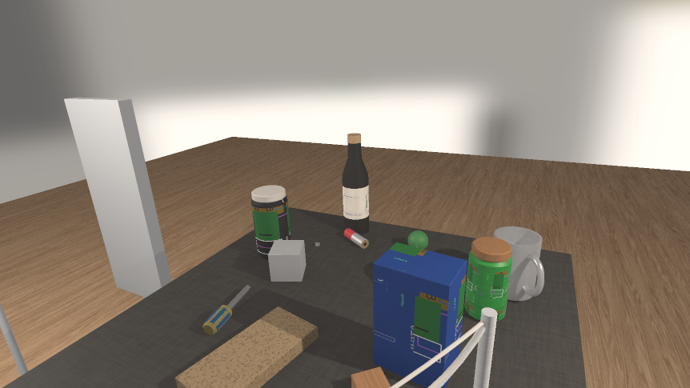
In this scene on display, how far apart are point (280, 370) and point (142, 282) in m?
1.976

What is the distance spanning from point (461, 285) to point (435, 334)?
0.066m

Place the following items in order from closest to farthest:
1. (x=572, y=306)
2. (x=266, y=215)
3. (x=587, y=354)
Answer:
(x=572, y=306)
(x=266, y=215)
(x=587, y=354)

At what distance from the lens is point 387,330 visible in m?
0.487

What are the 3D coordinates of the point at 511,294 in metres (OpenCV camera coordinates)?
(0.278, 0.168, 0.638)

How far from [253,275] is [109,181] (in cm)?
163.5

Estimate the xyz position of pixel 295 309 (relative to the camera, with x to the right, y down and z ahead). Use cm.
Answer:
(-8.3, 19.3, 63.8)

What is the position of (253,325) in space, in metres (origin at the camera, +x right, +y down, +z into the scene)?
(-0.138, 0.197, 0.572)

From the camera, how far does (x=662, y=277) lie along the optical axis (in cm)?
222.0

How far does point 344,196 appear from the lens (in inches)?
34.31

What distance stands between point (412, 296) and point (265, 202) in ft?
1.293

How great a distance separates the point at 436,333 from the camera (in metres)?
0.445

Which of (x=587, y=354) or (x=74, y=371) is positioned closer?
(x=74, y=371)

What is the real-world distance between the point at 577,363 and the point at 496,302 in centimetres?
12.1

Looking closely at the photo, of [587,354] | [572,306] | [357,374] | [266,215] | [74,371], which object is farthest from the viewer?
[587,354]

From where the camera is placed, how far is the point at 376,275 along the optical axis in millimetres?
469

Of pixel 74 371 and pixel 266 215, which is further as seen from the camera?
pixel 266 215

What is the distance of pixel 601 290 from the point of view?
2117 millimetres

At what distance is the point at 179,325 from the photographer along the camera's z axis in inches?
23.99

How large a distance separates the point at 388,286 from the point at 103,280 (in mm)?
2522

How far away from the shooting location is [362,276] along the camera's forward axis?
72.5 cm

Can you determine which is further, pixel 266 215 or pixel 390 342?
pixel 266 215

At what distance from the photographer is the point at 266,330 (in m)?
0.561
